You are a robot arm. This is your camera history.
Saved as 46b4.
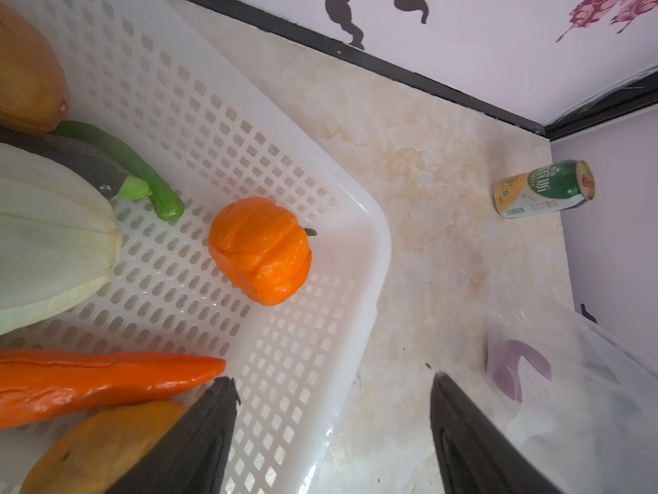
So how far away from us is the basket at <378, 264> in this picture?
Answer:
7.7 inches
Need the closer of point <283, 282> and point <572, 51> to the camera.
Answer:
point <283, 282>
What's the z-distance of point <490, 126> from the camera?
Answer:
19.0 inches
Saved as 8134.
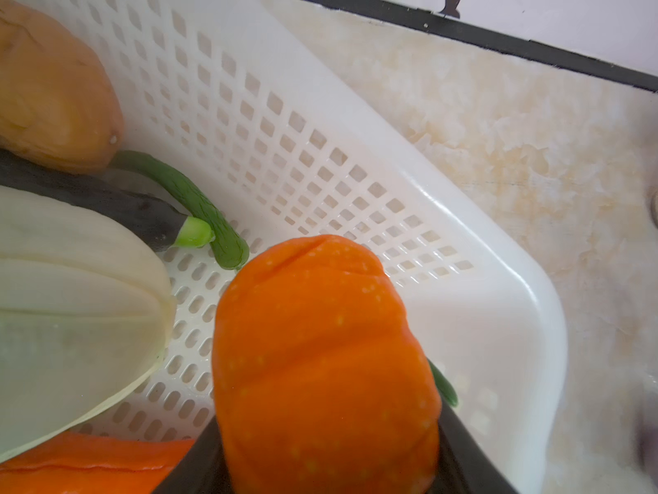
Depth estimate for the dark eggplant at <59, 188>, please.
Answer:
4.8 inches
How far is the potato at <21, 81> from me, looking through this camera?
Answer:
4.1 inches
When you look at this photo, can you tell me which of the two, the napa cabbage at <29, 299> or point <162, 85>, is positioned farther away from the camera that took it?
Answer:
point <162, 85>
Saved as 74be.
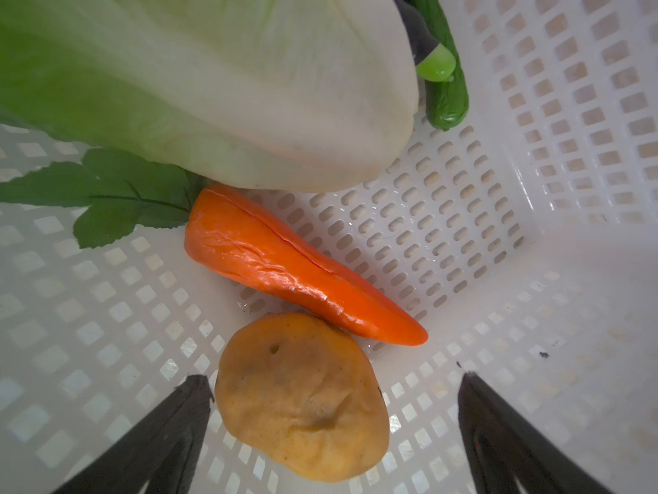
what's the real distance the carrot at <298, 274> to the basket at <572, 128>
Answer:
6.0 inches
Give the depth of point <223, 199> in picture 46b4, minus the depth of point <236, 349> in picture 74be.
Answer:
4.2 inches
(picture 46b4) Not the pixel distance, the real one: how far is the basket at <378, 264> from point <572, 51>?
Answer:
20.7 inches
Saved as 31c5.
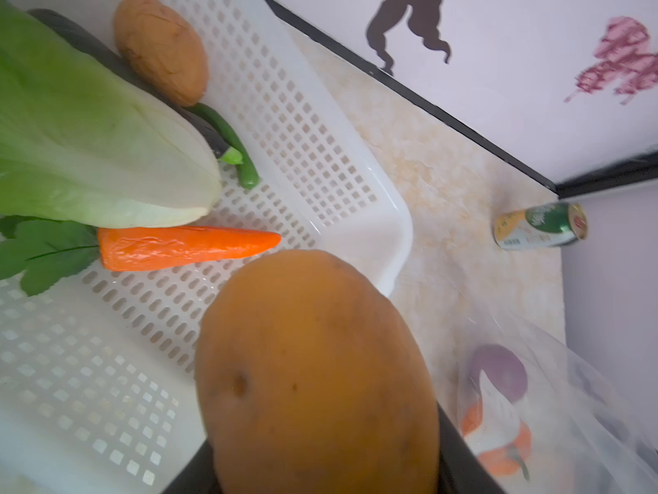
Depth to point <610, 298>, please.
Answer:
22.8 inches
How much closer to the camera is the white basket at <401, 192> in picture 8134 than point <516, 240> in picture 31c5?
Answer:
13.7 inches
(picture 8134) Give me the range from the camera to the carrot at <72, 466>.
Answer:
5.0 inches
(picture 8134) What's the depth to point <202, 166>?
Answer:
6.4 inches
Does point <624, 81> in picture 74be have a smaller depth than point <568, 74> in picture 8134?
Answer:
yes
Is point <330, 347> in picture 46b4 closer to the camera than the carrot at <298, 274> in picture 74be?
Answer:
no
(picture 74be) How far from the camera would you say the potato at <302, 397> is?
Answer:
4.7 inches
